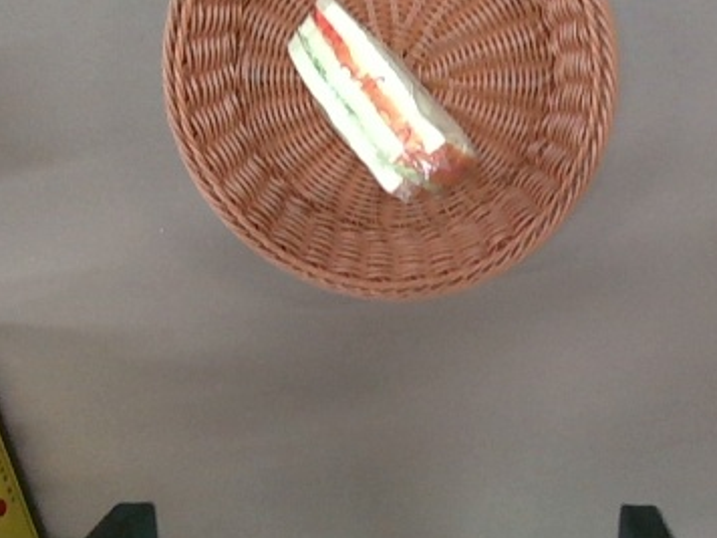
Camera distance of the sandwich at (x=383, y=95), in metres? 0.468
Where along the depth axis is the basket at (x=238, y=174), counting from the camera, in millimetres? 559
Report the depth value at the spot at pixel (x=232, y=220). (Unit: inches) 21.6
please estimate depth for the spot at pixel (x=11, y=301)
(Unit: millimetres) 644
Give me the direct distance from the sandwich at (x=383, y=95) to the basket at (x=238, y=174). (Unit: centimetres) 13.9
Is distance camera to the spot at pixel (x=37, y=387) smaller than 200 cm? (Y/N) Y
